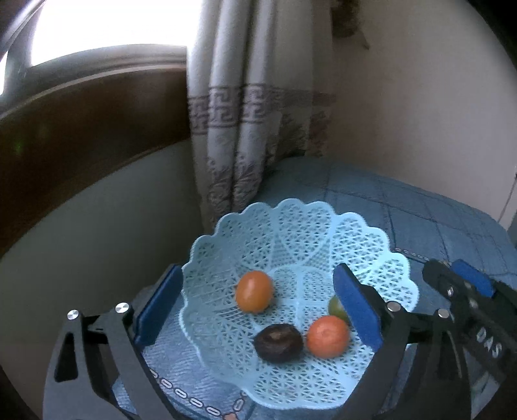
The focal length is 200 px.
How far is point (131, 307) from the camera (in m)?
0.07
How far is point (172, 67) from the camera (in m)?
0.20
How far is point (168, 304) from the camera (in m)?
0.09
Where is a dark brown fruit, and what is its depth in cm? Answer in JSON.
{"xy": [279, 341], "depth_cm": 13.2}
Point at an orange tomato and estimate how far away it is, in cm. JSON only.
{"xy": [254, 291], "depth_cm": 16.8}
